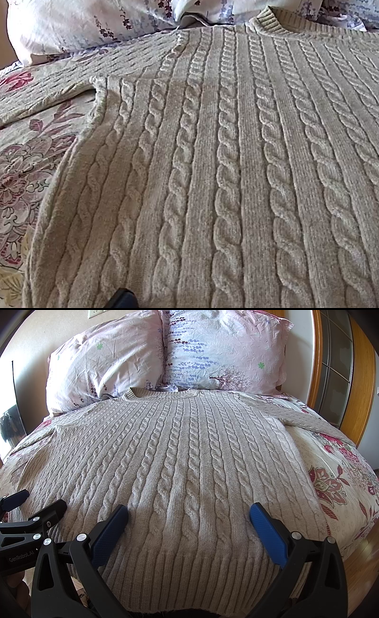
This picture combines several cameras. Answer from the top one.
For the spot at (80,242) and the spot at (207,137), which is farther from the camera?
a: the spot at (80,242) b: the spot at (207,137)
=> b: the spot at (207,137)
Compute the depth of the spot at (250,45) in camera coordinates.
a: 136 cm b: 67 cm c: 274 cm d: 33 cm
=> d: 33 cm
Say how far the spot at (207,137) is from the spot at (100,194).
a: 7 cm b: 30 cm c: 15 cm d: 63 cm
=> a: 7 cm
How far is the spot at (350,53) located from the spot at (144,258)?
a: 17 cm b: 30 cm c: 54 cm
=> b: 30 cm
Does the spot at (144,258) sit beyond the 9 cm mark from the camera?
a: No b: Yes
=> b: Yes
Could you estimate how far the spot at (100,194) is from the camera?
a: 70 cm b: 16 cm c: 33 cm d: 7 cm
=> b: 16 cm
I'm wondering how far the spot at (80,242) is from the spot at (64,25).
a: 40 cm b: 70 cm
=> a: 40 cm
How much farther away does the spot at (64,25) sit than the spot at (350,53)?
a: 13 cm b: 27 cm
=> a: 13 cm
